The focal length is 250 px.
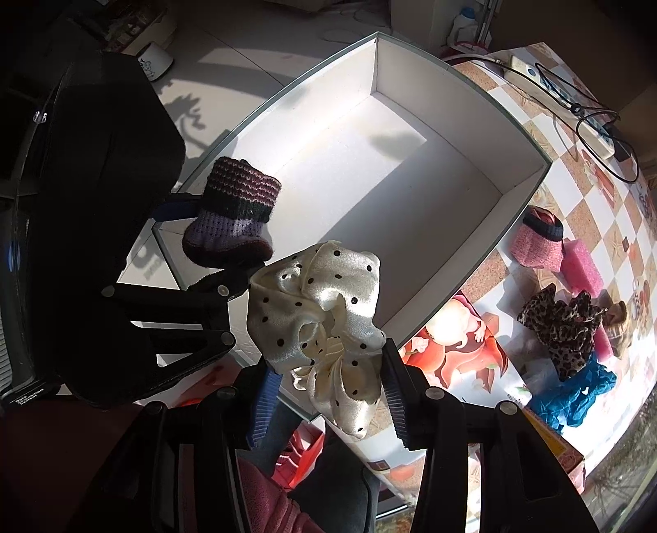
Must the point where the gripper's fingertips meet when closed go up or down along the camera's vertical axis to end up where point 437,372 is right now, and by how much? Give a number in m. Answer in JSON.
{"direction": "down", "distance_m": 0.036}

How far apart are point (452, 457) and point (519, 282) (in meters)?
0.259

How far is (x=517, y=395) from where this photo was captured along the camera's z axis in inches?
6.61

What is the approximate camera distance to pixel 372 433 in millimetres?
242

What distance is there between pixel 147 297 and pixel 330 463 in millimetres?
357

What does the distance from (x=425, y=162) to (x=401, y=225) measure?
7.9cm

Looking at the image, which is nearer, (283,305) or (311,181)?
(283,305)

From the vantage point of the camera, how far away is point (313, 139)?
0.256 m

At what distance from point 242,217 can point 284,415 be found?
0.350m

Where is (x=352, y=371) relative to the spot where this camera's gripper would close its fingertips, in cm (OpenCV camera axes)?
(0.7, 0.0, -3.4)

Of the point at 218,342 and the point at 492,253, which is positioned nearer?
the point at 218,342

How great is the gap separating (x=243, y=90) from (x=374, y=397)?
4.242 feet

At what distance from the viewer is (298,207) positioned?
0.258m

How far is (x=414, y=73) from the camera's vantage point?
0.178 meters

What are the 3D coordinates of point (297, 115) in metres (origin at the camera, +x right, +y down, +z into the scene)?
(-0.032, -0.156, 0.202)

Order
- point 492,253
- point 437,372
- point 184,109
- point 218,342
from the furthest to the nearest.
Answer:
point 184,109
point 492,253
point 437,372
point 218,342

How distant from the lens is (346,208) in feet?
0.824

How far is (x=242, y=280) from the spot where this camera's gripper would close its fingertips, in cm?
6.5

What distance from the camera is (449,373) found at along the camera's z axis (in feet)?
0.577

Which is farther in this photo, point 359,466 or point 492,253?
point 359,466

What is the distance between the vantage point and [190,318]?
0.110 m

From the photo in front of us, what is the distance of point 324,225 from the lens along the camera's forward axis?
25.4 centimetres

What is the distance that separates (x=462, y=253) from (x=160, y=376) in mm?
230

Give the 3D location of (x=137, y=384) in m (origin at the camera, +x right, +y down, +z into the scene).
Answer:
(-0.073, 0.040, 0.069)

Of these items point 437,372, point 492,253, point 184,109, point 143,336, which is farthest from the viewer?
point 184,109

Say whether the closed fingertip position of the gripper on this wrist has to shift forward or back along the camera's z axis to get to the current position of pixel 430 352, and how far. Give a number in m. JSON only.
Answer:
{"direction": "forward", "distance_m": 0.050}

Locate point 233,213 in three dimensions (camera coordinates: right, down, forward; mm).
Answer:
(-58, -39, 138)
